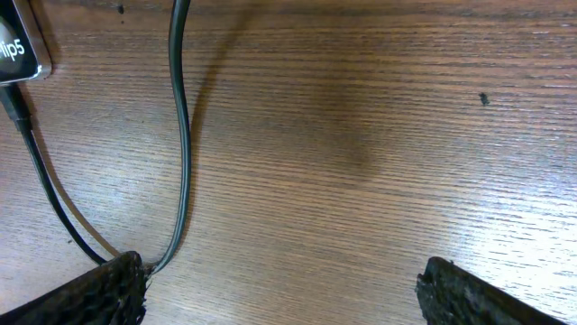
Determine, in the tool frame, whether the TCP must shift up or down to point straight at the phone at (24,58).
up
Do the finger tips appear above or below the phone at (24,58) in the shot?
below
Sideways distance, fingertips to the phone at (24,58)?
0.132 m left
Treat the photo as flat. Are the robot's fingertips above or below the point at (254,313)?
above
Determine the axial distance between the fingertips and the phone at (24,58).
approximately 0.082 m
